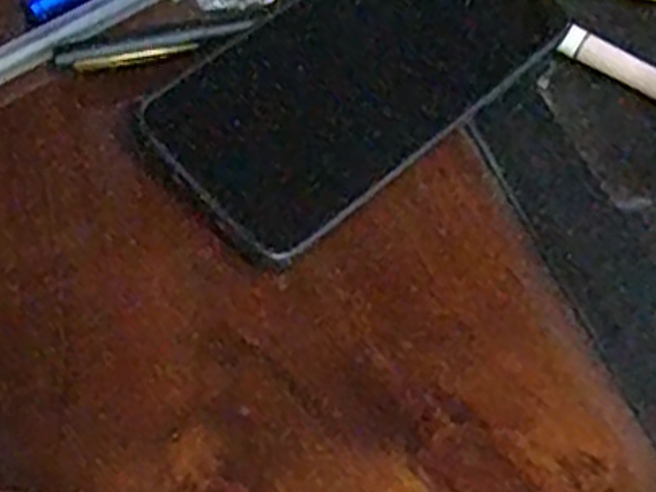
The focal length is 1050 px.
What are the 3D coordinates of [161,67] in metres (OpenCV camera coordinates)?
(-0.062, -0.067, 0.385)

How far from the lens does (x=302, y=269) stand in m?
0.34

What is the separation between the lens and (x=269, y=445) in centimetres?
31.0

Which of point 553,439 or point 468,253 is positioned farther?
point 468,253

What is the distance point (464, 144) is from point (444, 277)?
5.3 centimetres

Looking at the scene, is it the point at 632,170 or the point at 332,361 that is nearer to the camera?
the point at 332,361

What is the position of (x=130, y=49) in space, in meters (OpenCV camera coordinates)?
(-0.075, -0.074, 0.389)

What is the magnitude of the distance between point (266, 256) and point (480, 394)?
7.9 centimetres

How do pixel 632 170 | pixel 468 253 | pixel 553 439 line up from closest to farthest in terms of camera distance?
pixel 553 439, pixel 468 253, pixel 632 170

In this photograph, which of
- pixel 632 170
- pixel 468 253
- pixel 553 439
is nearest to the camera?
pixel 553 439

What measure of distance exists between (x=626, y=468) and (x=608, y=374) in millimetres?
31

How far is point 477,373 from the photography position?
0.33 m

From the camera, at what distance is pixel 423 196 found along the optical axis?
0.36 meters

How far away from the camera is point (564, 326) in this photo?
34.1cm

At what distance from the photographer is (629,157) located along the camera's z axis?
397 millimetres

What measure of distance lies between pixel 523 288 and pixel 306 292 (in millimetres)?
70

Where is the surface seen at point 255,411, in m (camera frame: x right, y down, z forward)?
(-0.022, 0.049, 0.315)

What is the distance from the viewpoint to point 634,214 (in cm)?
38.3

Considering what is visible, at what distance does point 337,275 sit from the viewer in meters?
0.34

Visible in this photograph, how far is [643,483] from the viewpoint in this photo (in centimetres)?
31.0

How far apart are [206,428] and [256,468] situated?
0.063 ft

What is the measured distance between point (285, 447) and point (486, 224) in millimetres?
105

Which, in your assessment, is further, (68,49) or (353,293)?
(68,49)
